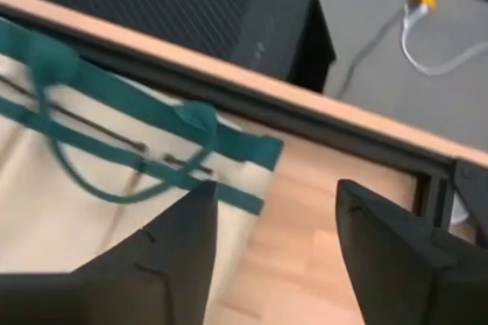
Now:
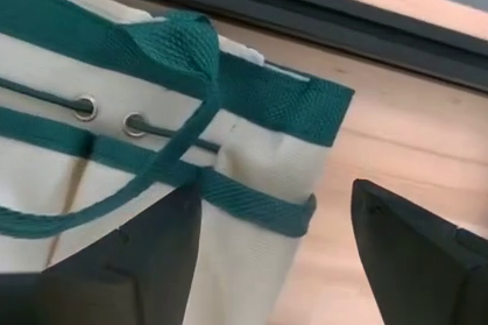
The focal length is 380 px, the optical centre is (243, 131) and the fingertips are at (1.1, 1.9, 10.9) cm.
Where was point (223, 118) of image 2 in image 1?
[213, 155]
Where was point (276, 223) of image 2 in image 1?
[245, 211]
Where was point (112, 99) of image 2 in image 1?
[156, 144]
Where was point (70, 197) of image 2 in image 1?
[131, 189]
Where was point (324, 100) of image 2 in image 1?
[269, 146]
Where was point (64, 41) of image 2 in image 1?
[139, 112]
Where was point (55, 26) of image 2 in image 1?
[136, 104]
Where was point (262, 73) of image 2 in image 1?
[238, 133]
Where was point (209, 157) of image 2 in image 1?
[205, 175]
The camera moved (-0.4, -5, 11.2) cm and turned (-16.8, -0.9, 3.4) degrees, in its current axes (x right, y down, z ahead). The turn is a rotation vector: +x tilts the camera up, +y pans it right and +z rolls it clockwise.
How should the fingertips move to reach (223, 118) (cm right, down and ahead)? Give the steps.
Match in image 1: (213, 155)
Lens distortion: small
Corrected for the turn = (213, 155) rotated by (16.8, 0.9, -3.4) degrees = (217, 44)
Parallax in y = 44 − 118 = -74 px
Pixels from centre = 44 − 131 = -87 px
Depth = (focal length × move down − pixels from centre × move ahead) ÷ parallax = (380 × (-5) − (-87) × 11.2) ÷ (-74) = (-1900 − (-974.4)) ÷ (-74) = -925.6 ÷ (-74) = 12.5 cm
Right of the camera = (x − centre x) × depth ÷ focal length = (223 − 243) × 12.5 ÷ 380 = -0.7 cm
Down from the camera = (y − centre y) × depth ÷ focal length = (118 − 131) × 12.5 ÷ 380 = -0.4 cm
From the fingertips = (right, down, depth) − fingertips = (-0.7, -0.4, 12.5) − (1.1, 1.9, 10.9) = (-1.8, -2.3, 1.6) cm
Between the fingers? no
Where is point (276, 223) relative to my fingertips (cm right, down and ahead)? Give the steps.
Match in image 1: (245, 211)
Lens distortion: small
Corrected for the turn = (245, 211) rotated by (16.8, 0.9, -3.4) degrees = (252, 98)
Parallax in y = 98 − 223 = -125 px
Pixels from centre = 98 − 131 = -33 px
Depth = (focal length × move down − pixels from centre × move ahead) ÷ parallax = (380 × (-5) − (-33) × 11.2) ÷ (-125) = (-1900 − (-369.6)) ÷ (-125) = -1530.4 ÷ (-125) = 12.2 cm
Right of the camera = (x − centre x) × depth ÷ focal length = (276 − 243) × 12.2 ÷ 380 = 1.1 cm
Down from the camera = (y − centre y) × depth ÷ focal length = (223 − 131) × 12.2 ÷ 380 = 3.0 cm
From the fingertips = (right, down, depth) − fingertips = (1.1, 3.0, 12.2) − (1.1, 1.9, 10.9) = (0.0, 1.1, 1.3) cm
Between the fingers? maybe
